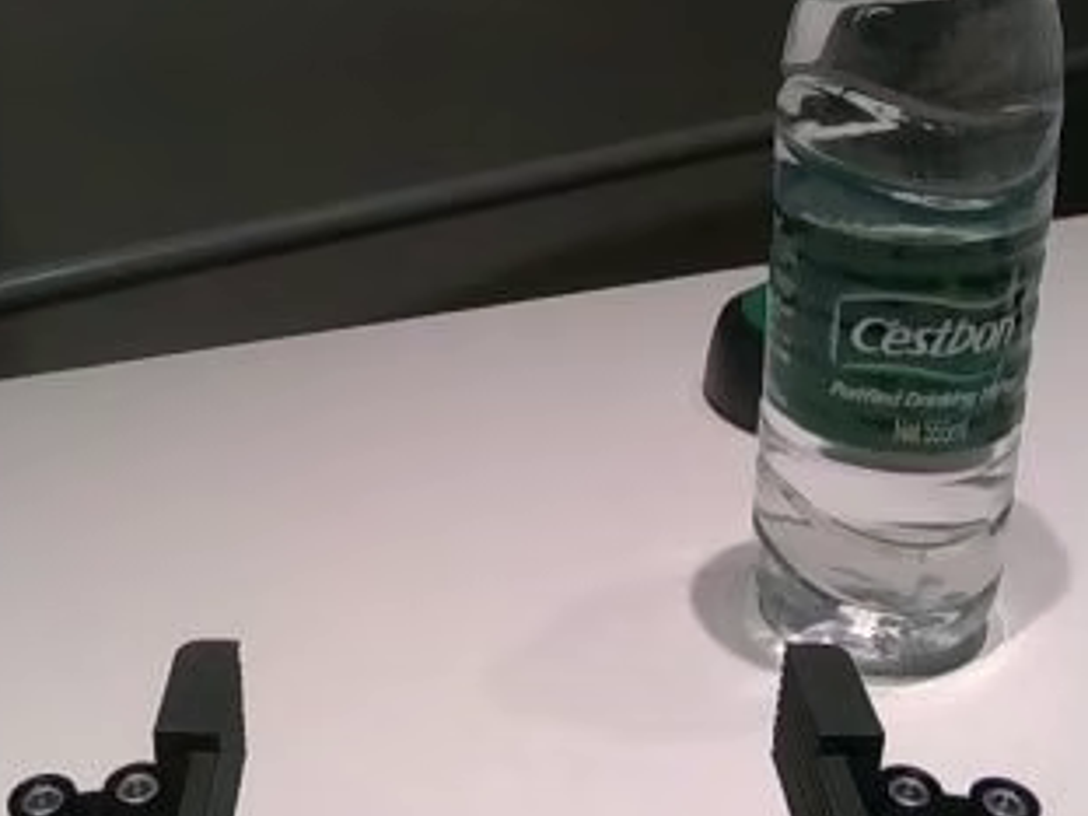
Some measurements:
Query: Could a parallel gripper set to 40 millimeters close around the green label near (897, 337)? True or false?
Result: False
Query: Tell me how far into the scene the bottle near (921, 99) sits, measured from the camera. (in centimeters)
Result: 29.6 centimeters
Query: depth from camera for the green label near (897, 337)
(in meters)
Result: 0.316 meters
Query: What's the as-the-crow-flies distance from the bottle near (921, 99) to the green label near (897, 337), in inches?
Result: 2.2 inches
